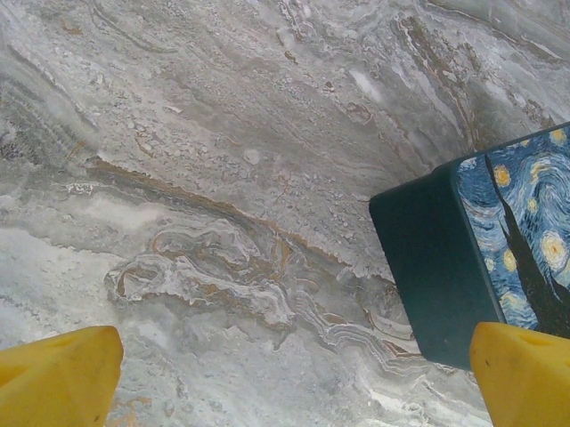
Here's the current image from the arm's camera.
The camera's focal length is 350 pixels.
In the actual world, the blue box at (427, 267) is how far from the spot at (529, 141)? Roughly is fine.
roughly 10cm

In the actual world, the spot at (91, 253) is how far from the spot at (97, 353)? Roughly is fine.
roughly 11cm

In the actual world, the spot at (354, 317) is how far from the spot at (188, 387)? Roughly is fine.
roughly 11cm

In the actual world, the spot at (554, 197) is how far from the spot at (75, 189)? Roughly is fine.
roughly 27cm

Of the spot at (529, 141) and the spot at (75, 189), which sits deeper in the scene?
I'd go with the spot at (529, 141).

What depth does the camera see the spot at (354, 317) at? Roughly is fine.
It's 23cm away.

